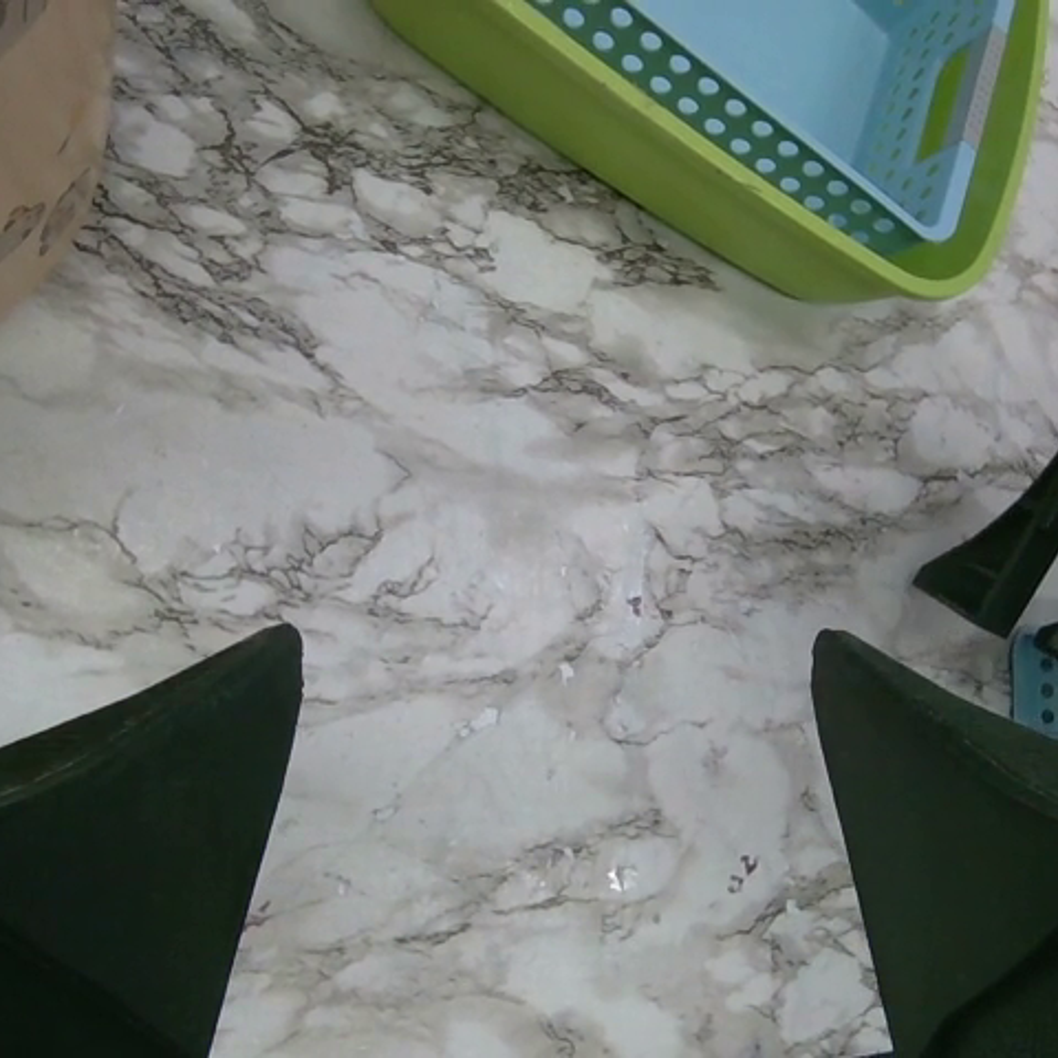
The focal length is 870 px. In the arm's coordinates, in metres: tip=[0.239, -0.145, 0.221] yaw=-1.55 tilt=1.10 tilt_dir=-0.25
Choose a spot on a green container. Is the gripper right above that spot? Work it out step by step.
Green container: at (494, 45)
Spot straight below the gripper: (322, 668)
Gap right in the picture ≈ 0.043 m
Gap up in the picture ≈ 0.244 m
Picture right, in the arm's axes = (cos(yaw), sin(yaw)) = (cos(-1.55), sin(-1.55)) = (0.021, -1.000)
Picture up, in the arm's axes = (-sin(yaw), cos(yaw)) = (1.000, 0.021)
Move = gap right * picture right + gap up * picture up = 0.043 * (0.021, -1.000) + 0.244 * (1.000, 0.021) = (0.245, -0.038) m
Target = tip + move = (0.239, -0.145) + (0.245, -0.038) = (0.484, -0.183) m
Length of the move = sqrt(0.245^2 + (-0.038)^2) = 0.248 m
Lined up (within 0.02 m)? 0.248 >= 0.02, so no
